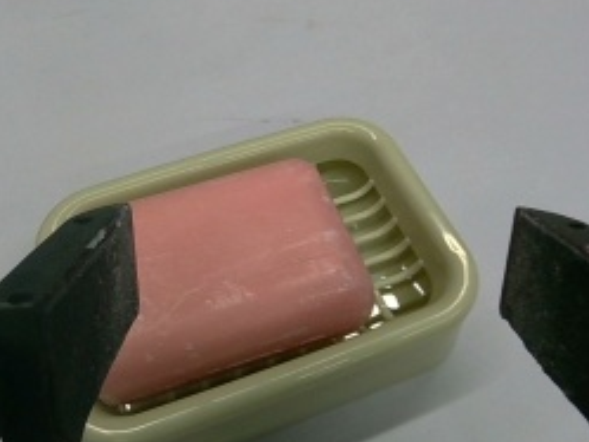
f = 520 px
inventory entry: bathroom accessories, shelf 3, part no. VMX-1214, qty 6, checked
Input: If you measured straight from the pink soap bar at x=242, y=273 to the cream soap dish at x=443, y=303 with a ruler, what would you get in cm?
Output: 5.6 centimeters
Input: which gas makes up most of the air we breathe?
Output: nitrogen
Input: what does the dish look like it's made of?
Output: it looks like shiny molded plastic.
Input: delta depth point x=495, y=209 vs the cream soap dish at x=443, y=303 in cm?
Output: 5.7 centimeters
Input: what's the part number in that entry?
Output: VMX-1214
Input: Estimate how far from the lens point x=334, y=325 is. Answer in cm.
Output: 13.8 centimeters
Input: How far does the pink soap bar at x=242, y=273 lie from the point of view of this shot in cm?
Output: 13.5 centimeters
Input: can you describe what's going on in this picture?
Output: a pink bar of soap is sitting in a glossy, pale yellowish-green soap dish with ridges on the bottom. the dish is on a plain light grey surface, and two dark gripper fingers show at the left and right edges.
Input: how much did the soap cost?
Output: i can't tell the price of the soap from a photo.
